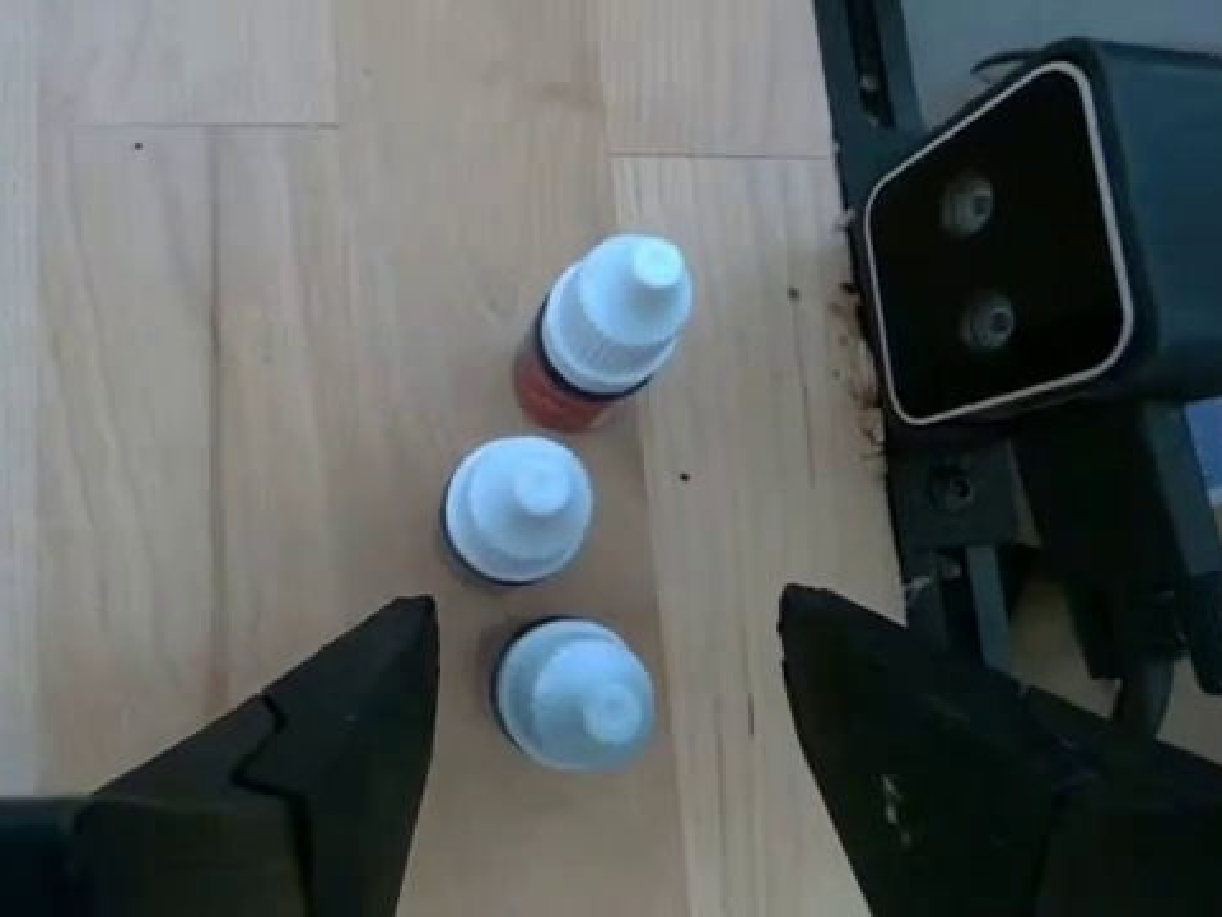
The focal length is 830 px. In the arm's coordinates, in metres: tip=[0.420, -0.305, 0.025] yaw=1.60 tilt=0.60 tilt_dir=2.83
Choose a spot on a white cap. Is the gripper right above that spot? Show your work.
White cap: pixel (576, 704)
Going straight down, the gripper lands at: (561, 616)
Error right in the image ≈ -0.010 m
Error up in the image ≈ -0.011 m
Image right, in the arm's axes = (cos(yaw), sin(yaw)) = (cos(1.60), sin(1.60)) = (-0.029, 1.000)
Image up, in the arm's axes = (-sin(yaw), cos(yaw)) = (-1.000, -0.029)
Move = error right × image right + error up × image up = -0.010 × (-0.029, 1.000) + (-0.011) × (-1.000, -0.029) = (0.011, -0.010) m
New position = tip + move = (0.420, -0.305) + (0.011, -0.010) = (0.431, -0.315) m
Distance to move = √(0.011² + (-0.010)²) = 0.015 m
Lined up (within 0.02 m)? 0.015 < 0.02, so yes
